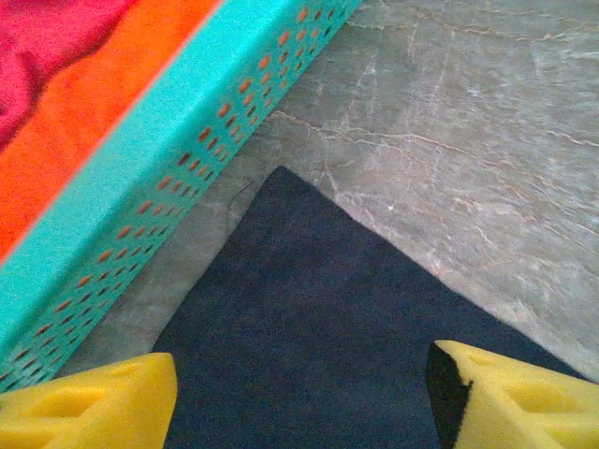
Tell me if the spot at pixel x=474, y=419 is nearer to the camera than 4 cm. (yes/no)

no

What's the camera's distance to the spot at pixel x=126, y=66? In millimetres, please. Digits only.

111

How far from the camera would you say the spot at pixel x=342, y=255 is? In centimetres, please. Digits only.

17

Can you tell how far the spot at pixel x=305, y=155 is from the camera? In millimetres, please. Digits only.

180

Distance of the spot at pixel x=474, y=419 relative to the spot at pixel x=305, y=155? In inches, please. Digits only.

5

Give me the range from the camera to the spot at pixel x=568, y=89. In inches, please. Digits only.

7

